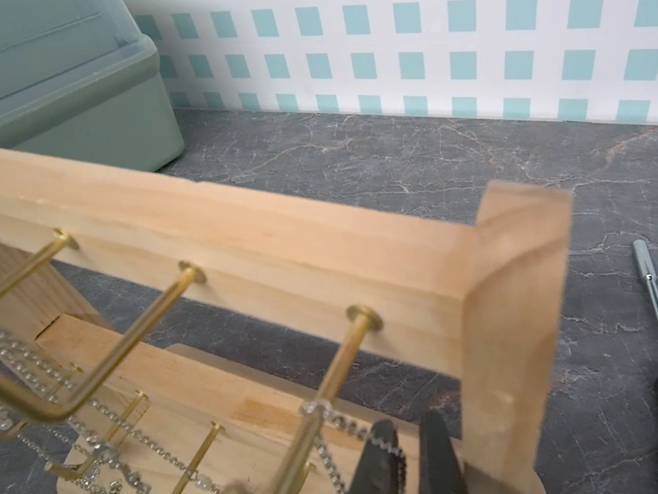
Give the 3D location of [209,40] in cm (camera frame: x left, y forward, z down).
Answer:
(15.1, 57.5, -25.2)

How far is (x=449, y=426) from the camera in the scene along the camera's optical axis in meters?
0.234

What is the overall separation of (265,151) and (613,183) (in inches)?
13.76

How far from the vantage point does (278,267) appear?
8.2 cm

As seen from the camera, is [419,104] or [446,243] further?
[419,104]

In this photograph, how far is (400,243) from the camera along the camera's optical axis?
0.238ft

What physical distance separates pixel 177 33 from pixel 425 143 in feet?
1.233

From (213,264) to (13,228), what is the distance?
7.2 cm

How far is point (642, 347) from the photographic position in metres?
0.230

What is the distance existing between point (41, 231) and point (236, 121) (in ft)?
1.473

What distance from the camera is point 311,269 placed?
7.6 centimetres

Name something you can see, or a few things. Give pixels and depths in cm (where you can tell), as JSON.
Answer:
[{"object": "end peg", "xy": [332, 373], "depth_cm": 7.6}, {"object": "necklace", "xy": [346, 428]}]

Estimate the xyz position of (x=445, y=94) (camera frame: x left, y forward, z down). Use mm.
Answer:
(-140, 483, -170)

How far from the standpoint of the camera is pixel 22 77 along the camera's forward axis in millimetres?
398

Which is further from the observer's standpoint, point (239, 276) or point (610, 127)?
point (610, 127)

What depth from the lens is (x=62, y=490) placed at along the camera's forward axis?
0.270 metres

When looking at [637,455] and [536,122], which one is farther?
[536,122]

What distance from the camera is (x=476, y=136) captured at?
1.365 feet
